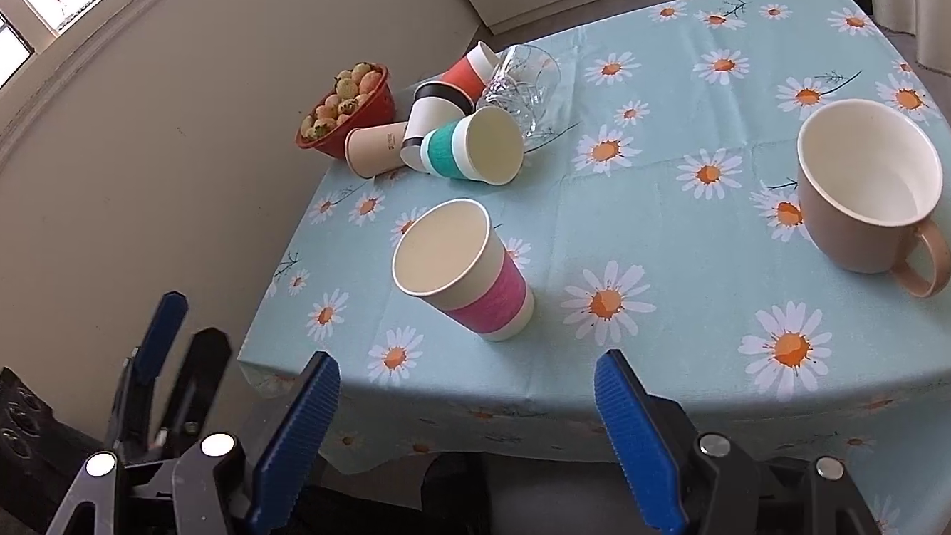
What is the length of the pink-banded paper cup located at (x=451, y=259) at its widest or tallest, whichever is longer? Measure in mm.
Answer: around 104 millimetres
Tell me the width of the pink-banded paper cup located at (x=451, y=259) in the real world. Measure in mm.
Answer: Maybe 61 millimetres.
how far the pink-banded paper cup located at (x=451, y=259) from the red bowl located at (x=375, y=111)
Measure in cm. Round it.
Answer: It's about 40 centimetres.
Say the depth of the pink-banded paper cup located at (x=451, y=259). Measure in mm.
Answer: Around 306 millimetres.
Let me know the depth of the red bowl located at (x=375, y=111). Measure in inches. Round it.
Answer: Estimated at 24 inches.
